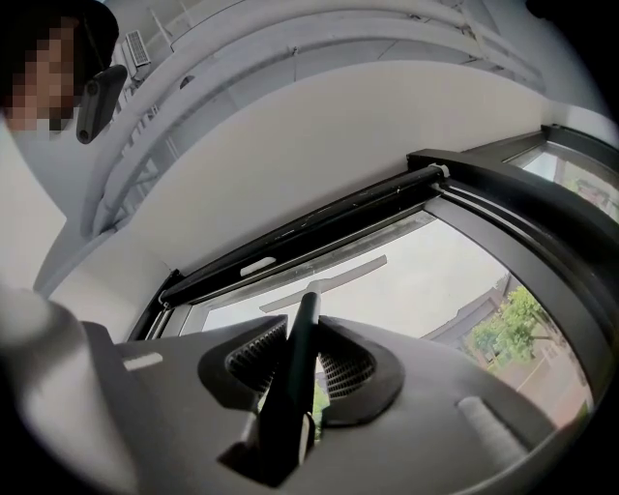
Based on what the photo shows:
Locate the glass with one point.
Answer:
[436,281]

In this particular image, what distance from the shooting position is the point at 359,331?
0.07 m

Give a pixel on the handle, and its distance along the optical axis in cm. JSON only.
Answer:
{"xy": [298, 373], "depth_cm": 6.3}

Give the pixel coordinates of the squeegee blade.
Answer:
[324,283]

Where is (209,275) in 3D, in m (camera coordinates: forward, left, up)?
(0.292, 0.223, -0.070)

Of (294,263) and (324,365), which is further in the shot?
(294,263)

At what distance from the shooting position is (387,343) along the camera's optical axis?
5.4 centimetres

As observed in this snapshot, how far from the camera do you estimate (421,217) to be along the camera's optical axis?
28.7cm

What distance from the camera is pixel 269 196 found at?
343 mm

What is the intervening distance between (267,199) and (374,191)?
24.5cm

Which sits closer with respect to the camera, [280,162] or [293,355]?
[293,355]

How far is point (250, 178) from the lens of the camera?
0.31m

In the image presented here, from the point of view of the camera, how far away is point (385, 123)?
0.856 ft

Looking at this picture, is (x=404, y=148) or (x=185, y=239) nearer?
(x=404, y=148)

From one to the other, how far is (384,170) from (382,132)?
3.70 inches

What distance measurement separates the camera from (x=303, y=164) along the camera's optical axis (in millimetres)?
309

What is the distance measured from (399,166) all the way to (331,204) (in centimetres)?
21.5

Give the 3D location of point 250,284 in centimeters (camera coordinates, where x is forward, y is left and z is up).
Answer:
(37.7, 15.8, -11.1)

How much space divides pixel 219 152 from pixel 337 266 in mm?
369

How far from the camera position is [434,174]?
0.689ft
